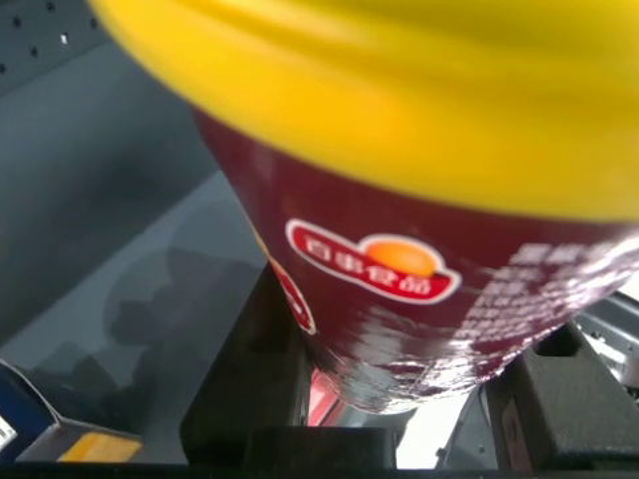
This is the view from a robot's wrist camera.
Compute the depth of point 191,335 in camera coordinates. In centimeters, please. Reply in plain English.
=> Relative to the camera, point 191,335 sits at a depth of 24.2 centimeters.
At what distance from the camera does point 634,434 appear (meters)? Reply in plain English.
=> The camera is separated from point 634,434 by 0.065 meters.
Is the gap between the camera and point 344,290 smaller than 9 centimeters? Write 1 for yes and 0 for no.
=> 1
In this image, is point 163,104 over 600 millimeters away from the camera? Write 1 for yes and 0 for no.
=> 0
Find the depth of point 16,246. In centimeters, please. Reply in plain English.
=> Measured from the camera, point 16,246 is 25.9 centimeters away.
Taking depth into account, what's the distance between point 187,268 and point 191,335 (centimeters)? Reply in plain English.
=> A straight line from point 187,268 to point 191,335 would be 4.2 centimeters long.
